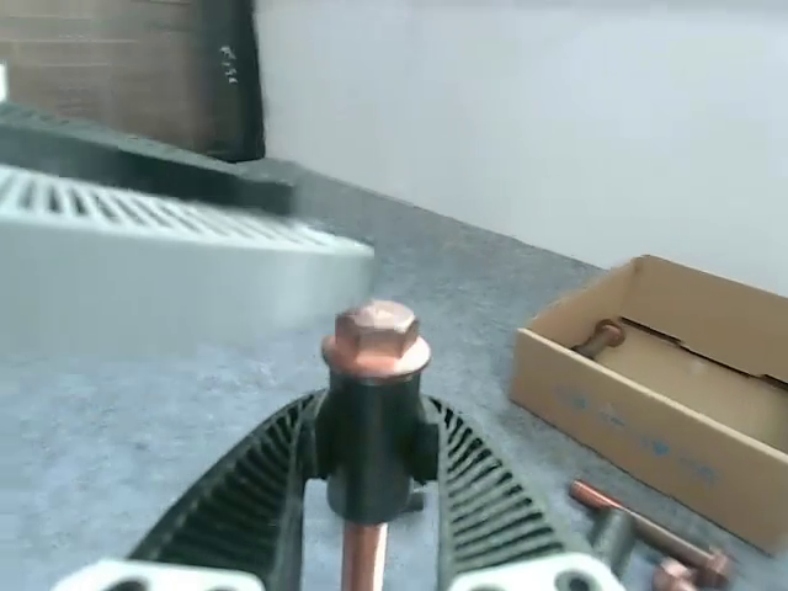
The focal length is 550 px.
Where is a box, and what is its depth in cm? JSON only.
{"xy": [696, 368], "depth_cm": 36.9}
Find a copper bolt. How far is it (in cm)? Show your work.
Pixel: (376, 344)
Opposite edges: (327, 362), (418, 328)
Size in the image = sqrt((418 - 327)^2 + (362 - 328)^2) = 97 px
Real size: about 1.9 cm
Depth = focal length * real size / size in the image = 550 * 1.9 / 97 = 10.8 cm
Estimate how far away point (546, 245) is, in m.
0.535
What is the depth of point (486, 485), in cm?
9.2
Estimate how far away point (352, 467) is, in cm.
11.1
